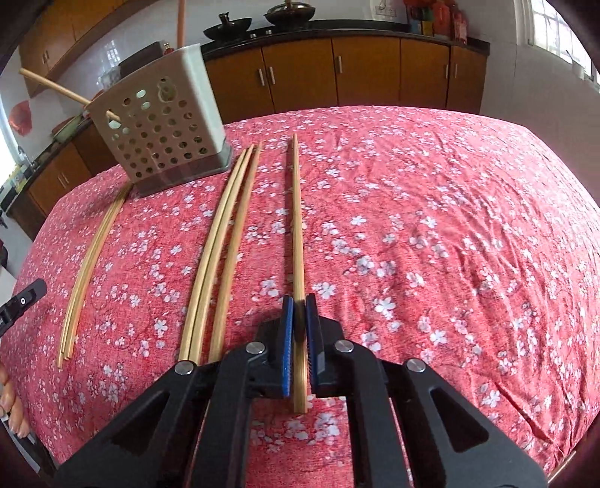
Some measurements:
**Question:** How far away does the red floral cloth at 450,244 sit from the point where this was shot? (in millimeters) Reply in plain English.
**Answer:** The z-distance from the camera to the red floral cloth at 450,244 is 141 mm.

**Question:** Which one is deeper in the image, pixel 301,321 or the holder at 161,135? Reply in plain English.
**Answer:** Comparing the holder at 161,135 with pixel 301,321, the object at greater depth is the holder at 161,135.

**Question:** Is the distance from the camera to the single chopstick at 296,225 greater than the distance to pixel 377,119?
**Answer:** No

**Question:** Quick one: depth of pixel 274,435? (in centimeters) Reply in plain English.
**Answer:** From where the picture was taken, pixel 274,435 is about 8.8 cm away.

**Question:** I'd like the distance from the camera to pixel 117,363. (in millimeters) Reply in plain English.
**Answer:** In camera coordinates, pixel 117,363 has a depth of 114 mm.

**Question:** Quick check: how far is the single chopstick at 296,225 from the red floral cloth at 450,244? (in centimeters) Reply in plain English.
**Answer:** The single chopstick at 296,225 and the red floral cloth at 450,244 sit about 11.4 cm from each other.

